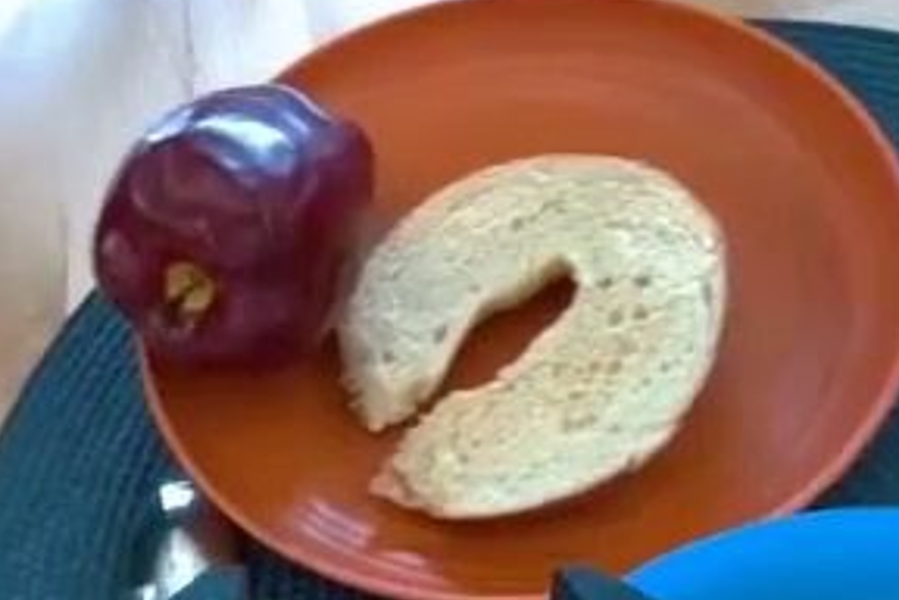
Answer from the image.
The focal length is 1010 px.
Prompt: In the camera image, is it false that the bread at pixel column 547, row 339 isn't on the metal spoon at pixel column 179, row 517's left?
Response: no

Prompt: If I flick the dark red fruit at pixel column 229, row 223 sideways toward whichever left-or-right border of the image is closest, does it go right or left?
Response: left

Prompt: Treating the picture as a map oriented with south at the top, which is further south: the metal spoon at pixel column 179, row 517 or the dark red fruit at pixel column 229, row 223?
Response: the dark red fruit

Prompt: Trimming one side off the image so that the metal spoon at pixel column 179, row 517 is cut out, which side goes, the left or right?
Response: left

